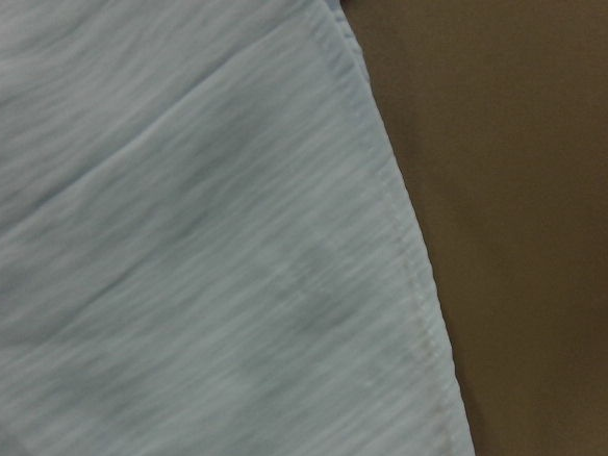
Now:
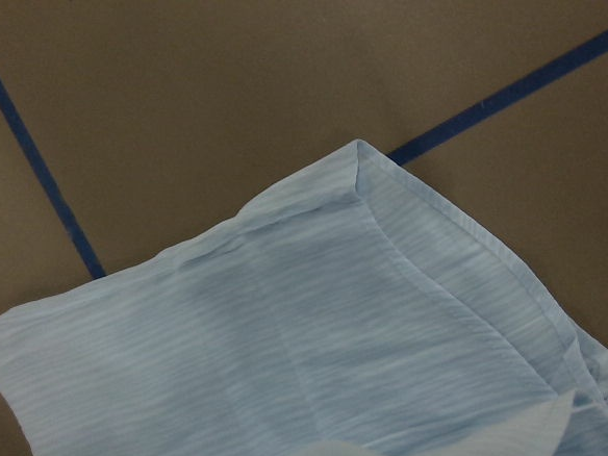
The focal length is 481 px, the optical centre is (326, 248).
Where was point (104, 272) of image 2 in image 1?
out of view
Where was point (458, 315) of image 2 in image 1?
out of view
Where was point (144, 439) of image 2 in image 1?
out of view
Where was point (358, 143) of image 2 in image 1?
out of view
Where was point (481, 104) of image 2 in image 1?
out of view
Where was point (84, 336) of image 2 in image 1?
out of view
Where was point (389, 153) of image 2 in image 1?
out of view
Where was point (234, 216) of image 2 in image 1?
out of view
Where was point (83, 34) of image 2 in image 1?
out of view
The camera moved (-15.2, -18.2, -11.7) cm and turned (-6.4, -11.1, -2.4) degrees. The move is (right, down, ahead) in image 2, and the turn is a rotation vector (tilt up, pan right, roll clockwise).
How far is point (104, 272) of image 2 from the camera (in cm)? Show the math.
Same point in image 1: out of view, so can't triangulate
Depth ≈ 30.4 cm
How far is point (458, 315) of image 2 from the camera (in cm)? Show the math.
Same point in image 1: out of view, so can't triangulate
Depth ≈ 27.0 cm
